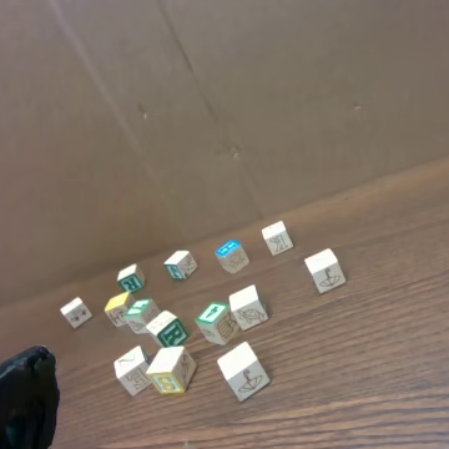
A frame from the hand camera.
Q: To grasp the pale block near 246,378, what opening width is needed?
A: 3.0 centimeters
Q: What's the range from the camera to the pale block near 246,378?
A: Roughly 33.2 centimeters from the viewpoint.
